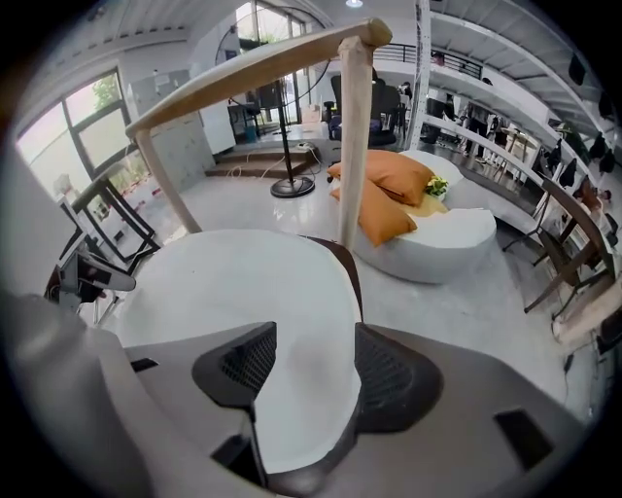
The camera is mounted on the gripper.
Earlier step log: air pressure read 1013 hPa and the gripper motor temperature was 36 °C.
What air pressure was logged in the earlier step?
The logged air pressure was 1013 hPa.
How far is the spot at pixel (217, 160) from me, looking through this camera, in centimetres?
About 226.8 cm.
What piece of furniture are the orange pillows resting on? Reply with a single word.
Couch
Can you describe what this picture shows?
A gripper with black fingers reaches over a white-seated chair with a wooden frame in a bright, open room with a white couch, other chairs and an upper level with railings.
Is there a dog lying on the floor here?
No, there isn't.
